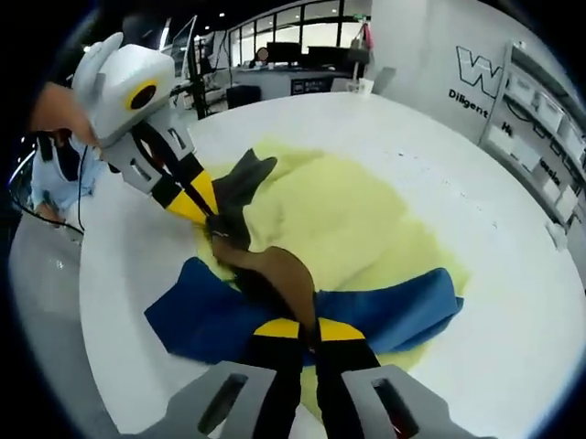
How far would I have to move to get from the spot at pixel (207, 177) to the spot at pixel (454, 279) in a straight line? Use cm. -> approx 27.5 cm
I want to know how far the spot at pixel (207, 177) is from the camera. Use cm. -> Looks like 16.5 cm.
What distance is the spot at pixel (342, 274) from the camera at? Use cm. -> Estimated at 15.4 cm.
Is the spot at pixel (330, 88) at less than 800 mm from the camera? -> No.
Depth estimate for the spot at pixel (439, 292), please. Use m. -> 0.115 m.
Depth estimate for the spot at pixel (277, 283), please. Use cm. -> 11.1 cm, roughly.
